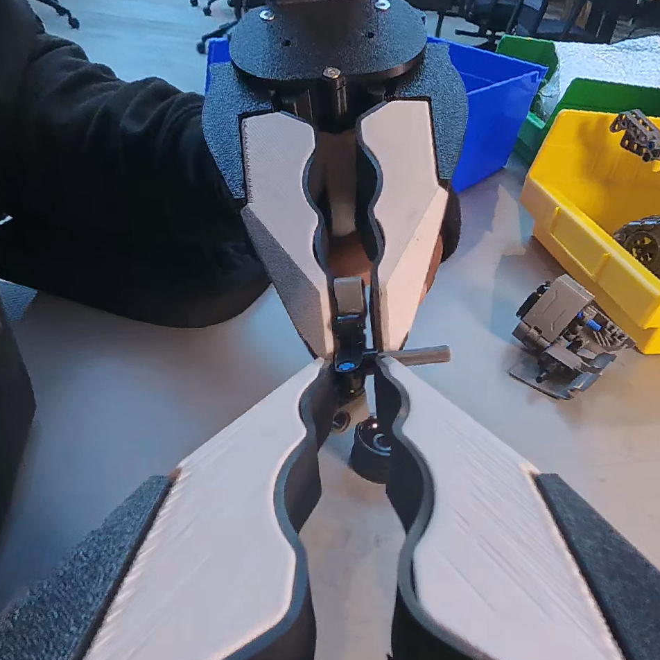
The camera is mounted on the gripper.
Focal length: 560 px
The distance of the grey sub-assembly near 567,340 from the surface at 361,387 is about 258 millimetres.
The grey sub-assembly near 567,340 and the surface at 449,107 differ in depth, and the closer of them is the surface at 449,107.
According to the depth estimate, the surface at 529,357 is 366 millimetres from the camera.
